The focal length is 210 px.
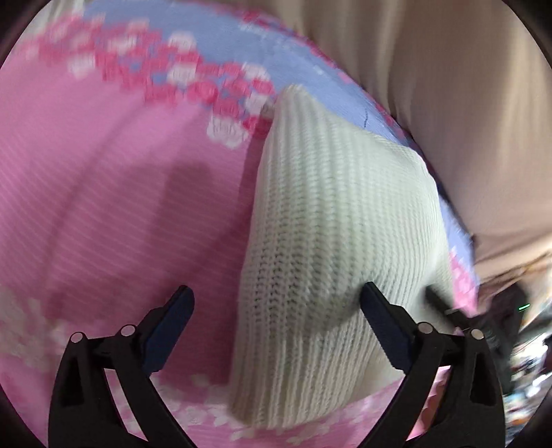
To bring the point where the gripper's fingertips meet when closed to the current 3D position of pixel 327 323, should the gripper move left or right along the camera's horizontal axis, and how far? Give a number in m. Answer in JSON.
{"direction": "right", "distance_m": 0.028}

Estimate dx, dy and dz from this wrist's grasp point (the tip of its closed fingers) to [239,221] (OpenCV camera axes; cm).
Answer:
(-2.5, -3.7, 1.5)

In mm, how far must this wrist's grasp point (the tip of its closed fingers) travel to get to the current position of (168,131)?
135

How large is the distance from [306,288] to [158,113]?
0.169m

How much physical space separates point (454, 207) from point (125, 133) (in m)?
0.741

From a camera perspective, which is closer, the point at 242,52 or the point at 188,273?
the point at 188,273

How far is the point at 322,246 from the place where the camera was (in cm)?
11.1

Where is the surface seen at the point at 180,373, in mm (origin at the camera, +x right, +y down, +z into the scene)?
(-58, 90, 96)

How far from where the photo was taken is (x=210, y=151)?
0.150m

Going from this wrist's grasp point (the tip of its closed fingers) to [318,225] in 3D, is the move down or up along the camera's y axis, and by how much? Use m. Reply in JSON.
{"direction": "up", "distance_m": 0.035}

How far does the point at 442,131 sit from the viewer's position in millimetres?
335

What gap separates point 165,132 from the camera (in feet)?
0.446

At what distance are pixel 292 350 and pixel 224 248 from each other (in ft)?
0.250

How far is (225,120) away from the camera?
0.547 ft

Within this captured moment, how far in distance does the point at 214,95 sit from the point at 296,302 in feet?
0.620

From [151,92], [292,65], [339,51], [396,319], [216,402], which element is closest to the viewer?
[396,319]

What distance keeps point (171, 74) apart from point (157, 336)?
214mm

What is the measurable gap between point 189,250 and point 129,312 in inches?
2.20

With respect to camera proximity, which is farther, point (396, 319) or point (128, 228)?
point (128, 228)

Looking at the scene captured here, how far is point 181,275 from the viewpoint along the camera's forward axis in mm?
117

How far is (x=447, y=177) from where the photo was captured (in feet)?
1.371

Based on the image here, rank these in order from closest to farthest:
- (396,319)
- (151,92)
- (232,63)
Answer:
(396,319) < (151,92) < (232,63)

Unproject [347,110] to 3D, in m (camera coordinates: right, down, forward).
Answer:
(0.115, -0.184, 0.290)

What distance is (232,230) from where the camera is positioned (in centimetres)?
14.1

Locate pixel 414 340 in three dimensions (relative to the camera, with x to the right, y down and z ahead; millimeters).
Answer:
(54, 45, 60)

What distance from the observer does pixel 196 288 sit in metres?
0.119

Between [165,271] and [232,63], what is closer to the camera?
[165,271]
